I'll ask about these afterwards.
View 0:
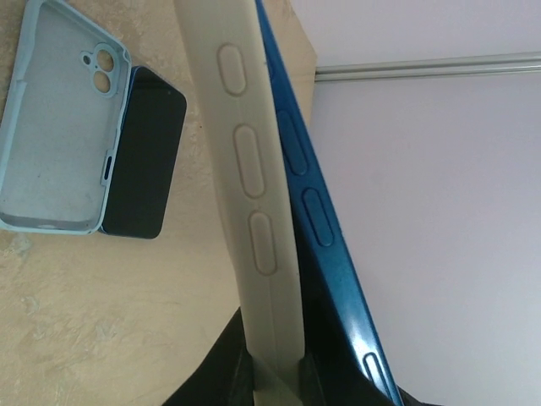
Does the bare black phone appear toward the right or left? Left.
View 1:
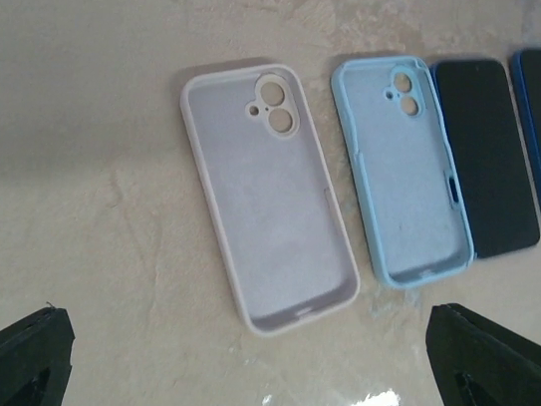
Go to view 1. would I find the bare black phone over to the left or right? Right.
